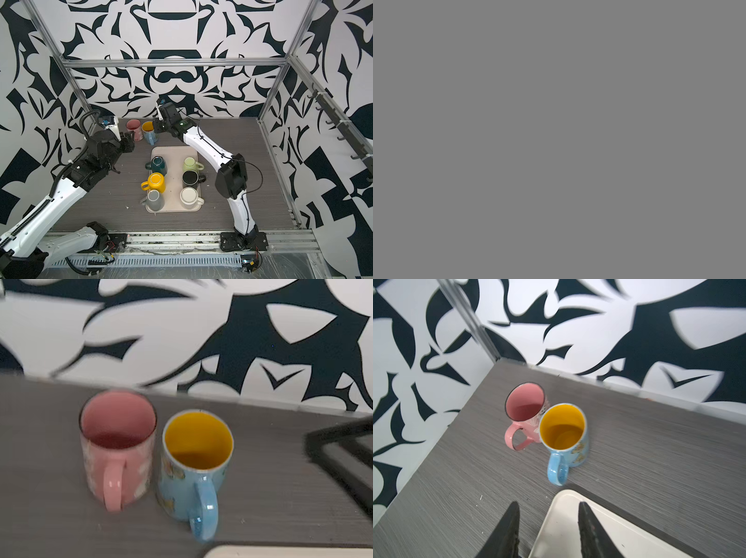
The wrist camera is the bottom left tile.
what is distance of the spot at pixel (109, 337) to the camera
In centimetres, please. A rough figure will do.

Depth: 58 cm.

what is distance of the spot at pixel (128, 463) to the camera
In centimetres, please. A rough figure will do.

Depth: 40 cm.

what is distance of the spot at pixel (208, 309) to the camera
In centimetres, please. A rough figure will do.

Depth: 54 cm.

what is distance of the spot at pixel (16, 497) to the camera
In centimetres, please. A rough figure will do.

Depth: 46 cm.

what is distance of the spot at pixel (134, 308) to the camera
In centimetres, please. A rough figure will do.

Depth: 54 cm.

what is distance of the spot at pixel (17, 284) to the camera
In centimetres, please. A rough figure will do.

Depth: 53 cm.

